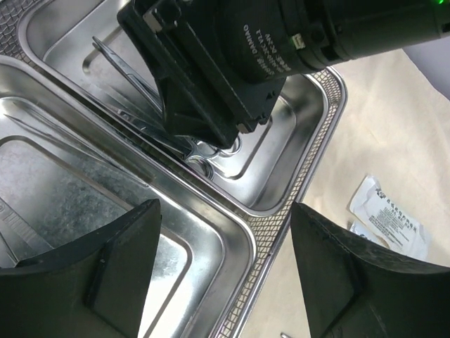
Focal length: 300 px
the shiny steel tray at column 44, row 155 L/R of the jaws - Left.
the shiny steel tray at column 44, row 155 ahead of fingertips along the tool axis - 75 millimetres.
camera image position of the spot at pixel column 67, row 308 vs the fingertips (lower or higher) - Lower.
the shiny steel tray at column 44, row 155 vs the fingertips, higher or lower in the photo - Higher.
